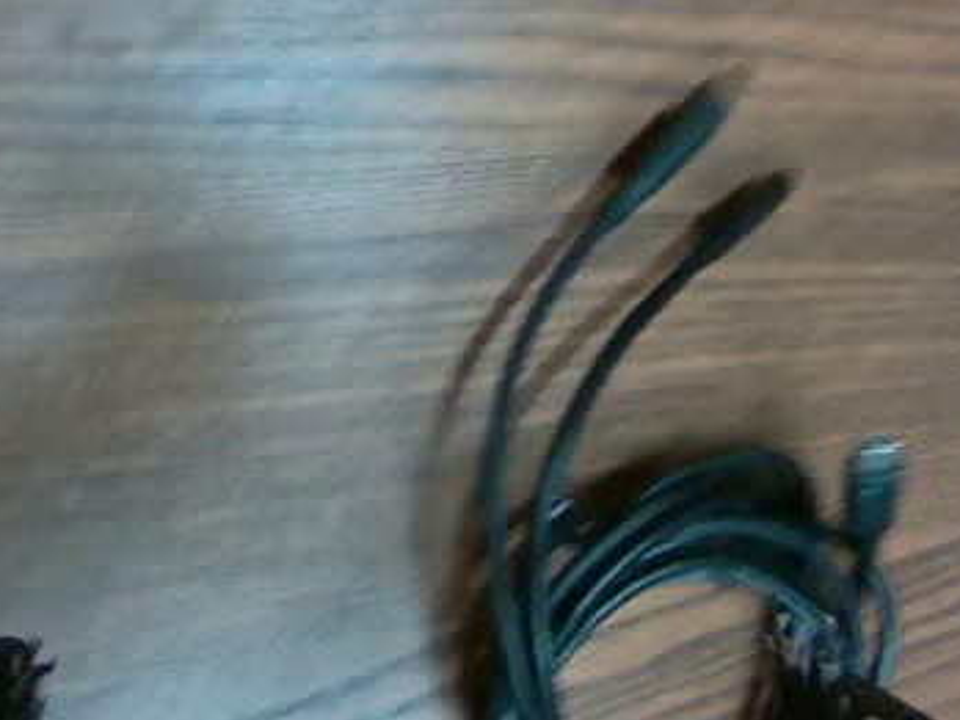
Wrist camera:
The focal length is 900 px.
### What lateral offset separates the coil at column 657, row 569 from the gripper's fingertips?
52 mm to the right

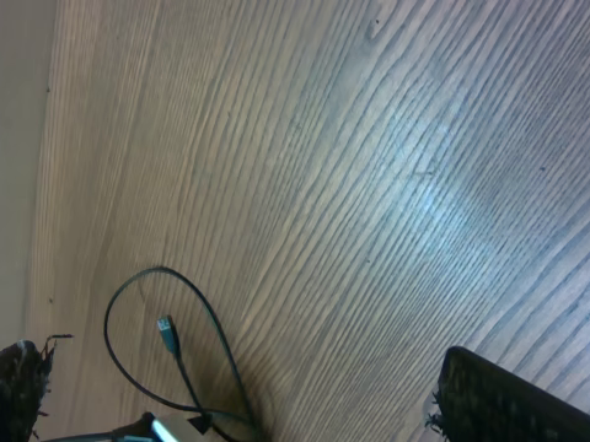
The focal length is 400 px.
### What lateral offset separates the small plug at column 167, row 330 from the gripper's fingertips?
97 mm to the left

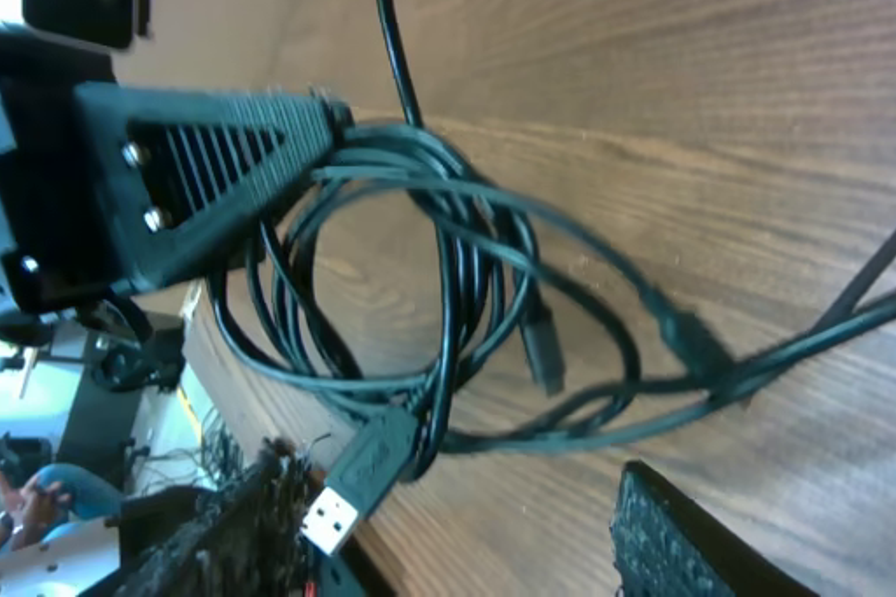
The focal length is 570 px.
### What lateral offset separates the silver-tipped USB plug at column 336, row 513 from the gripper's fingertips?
36 mm to the left

